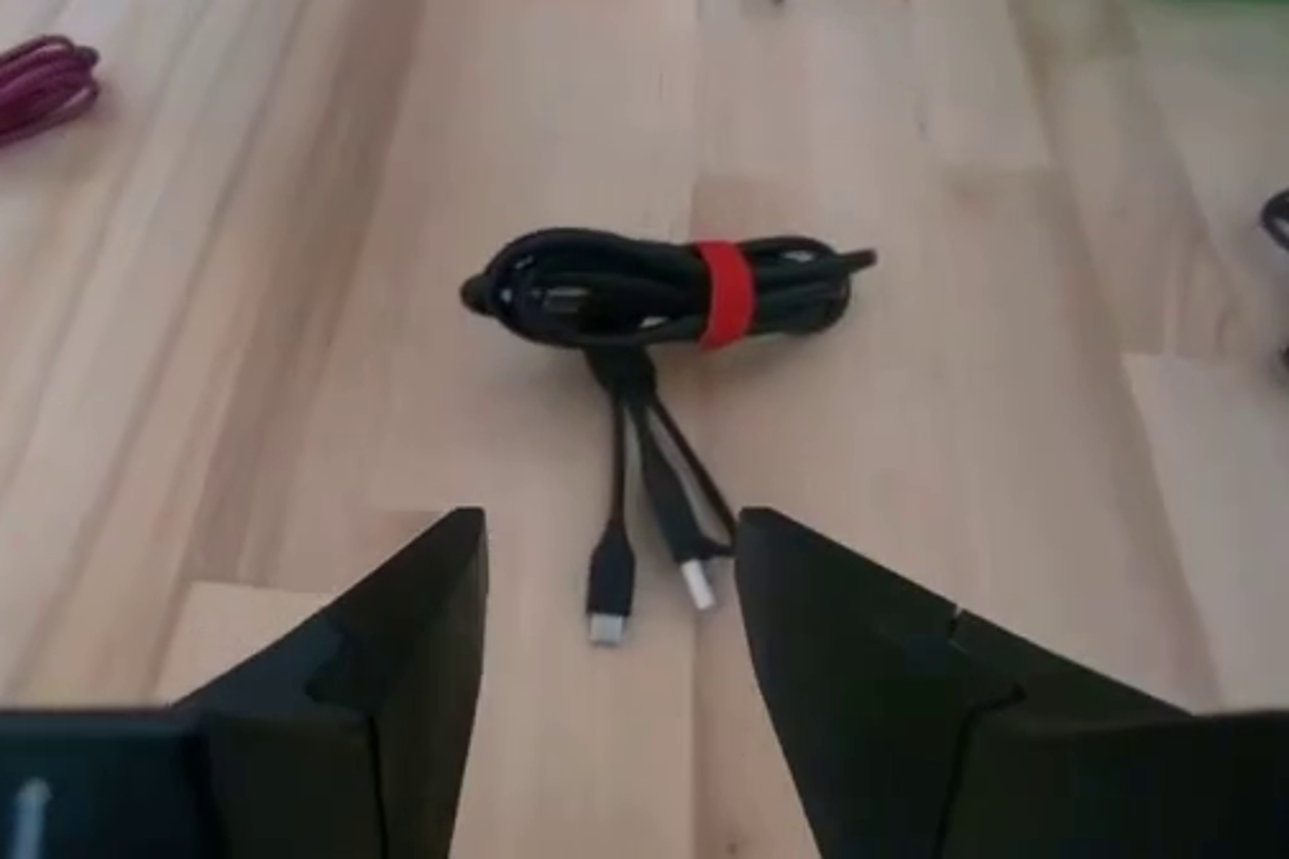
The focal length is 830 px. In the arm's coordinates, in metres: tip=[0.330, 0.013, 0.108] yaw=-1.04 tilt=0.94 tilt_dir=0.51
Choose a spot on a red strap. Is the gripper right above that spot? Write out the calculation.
Red strap: pixel (732, 297)
Where the gripper would land: (573, 739)
Offset right in the picture ≈ 0.045 m
Offset up in the picture ≈ 0.110 m
Picture right, in the arm's axes = (cos(yaw), sin(yaw)) = (cos(-1.04), sin(-1.04)) = (0.506, -0.862)
Picture up, in the arm's axes = (-sin(yaw), cos(yaw)) = (0.862, 0.506)
Move = offset right · picture right + offset up · picture up = 0.045 · (0.506, -0.862) + 0.110 · (0.862, 0.506) = (0.118, 0.017) m
New position = tip + move = (0.330, 0.013) + (0.118, 0.017) = (0.448, 0.030) m
Distance to move = √(0.118² + 0.017²) = 0.119 m
Lined up (within 0.02 m)? 0.119 ≥ 0.02, so no
